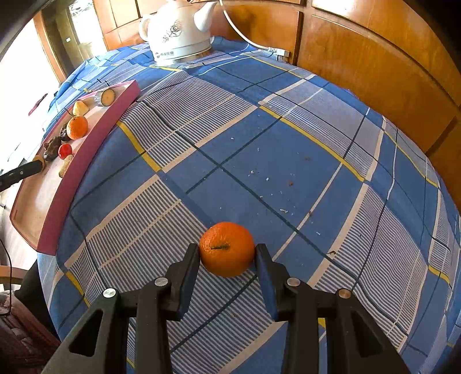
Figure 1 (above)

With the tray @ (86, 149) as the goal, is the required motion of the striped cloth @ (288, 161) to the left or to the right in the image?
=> left
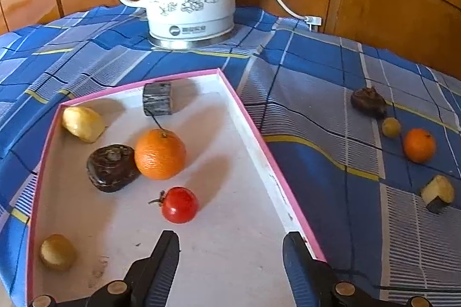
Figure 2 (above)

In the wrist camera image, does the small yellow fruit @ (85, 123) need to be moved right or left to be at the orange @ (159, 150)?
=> right
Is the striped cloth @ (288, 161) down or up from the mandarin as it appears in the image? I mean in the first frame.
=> up
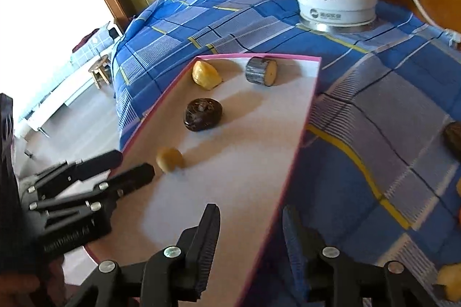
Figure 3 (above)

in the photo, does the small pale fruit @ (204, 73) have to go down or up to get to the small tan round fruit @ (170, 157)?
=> down
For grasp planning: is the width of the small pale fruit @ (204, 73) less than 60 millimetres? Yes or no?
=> yes
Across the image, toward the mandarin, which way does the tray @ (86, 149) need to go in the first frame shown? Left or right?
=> right
